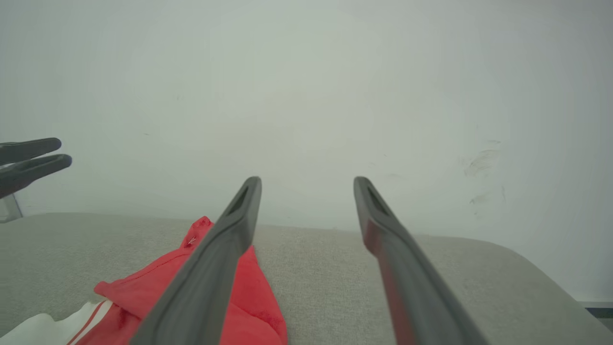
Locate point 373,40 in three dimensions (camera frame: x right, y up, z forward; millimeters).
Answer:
(147, 280, 500)

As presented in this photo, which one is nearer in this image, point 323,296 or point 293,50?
point 323,296

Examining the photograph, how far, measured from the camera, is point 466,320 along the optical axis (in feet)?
0.170

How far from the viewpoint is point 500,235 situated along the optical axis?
0.582m

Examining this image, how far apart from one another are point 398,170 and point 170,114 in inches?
23.52

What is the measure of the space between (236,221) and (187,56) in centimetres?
61.5

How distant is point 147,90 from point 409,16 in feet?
2.116

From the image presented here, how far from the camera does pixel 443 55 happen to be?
1.610ft

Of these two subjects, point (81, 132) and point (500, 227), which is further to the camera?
point (81, 132)

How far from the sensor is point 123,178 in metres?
0.678

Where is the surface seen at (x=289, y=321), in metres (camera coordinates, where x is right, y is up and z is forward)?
(-0.018, -0.173, 0.262)

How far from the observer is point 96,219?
0.503 m

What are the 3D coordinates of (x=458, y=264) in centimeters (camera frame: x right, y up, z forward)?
(24.5, -15.2, 36.8)

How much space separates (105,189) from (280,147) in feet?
1.879

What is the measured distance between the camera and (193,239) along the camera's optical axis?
1.305 ft

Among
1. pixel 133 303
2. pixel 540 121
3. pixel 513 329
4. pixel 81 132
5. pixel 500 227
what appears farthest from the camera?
pixel 81 132

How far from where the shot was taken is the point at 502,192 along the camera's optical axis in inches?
21.72

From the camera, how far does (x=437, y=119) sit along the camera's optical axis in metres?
0.527

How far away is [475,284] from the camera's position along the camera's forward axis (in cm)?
32.2

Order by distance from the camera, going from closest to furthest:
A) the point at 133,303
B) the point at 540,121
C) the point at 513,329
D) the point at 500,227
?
the point at 133,303
the point at 513,329
the point at 540,121
the point at 500,227

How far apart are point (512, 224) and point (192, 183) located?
84.7cm

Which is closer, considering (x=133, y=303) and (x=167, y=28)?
(x=133, y=303)

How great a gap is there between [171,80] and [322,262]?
56.0 cm
